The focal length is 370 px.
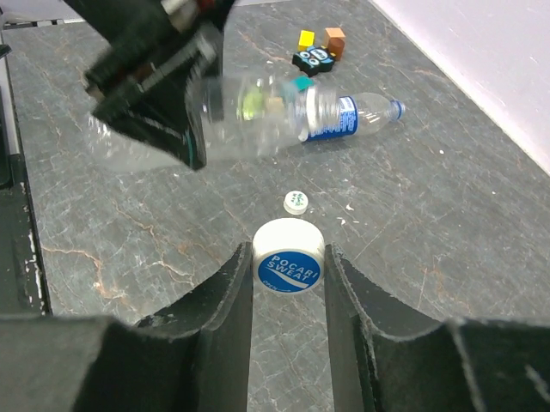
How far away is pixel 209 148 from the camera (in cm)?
27.3

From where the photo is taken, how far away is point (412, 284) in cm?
43.2

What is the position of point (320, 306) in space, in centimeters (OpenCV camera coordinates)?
(1.0, 2.3, 8.4)

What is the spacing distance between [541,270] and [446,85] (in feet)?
1.23

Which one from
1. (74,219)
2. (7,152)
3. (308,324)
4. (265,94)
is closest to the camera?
(308,324)

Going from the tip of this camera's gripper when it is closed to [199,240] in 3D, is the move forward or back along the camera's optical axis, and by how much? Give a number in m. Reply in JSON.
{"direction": "forward", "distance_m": 0.283}

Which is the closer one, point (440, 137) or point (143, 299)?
point (143, 299)

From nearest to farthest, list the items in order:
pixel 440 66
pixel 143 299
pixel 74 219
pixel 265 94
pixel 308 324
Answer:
pixel 308 324 → pixel 265 94 → pixel 143 299 → pixel 74 219 → pixel 440 66

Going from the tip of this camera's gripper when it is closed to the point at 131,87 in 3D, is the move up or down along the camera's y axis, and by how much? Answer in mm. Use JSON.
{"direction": "up", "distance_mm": 88}

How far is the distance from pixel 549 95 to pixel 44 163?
2.418 ft

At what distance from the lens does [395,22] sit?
2.562 feet

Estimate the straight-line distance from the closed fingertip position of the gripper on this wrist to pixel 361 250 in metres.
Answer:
0.32

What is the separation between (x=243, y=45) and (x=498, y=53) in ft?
1.46

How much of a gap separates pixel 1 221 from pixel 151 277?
176 millimetres

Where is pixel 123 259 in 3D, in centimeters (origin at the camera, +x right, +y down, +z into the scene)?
(-16.3, 5.8, 40.9)

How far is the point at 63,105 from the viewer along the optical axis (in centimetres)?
52.7

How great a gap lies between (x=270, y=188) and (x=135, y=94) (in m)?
0.28

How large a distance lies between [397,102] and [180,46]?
1.365 feet

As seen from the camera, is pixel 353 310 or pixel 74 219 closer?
pixel 353 310

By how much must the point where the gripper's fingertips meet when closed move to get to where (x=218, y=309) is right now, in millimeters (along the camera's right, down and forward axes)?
(-18, 3, -75)

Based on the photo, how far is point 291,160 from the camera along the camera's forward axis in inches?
20.43

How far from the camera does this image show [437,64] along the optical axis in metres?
0.71

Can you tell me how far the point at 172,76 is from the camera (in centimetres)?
22.3

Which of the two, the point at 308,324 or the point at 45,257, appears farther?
the point at 45,257

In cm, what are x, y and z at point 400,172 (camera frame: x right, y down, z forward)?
(18.3, -4.8, 53.2)

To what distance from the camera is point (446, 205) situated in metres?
0.51

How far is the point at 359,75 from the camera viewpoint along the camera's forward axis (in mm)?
654
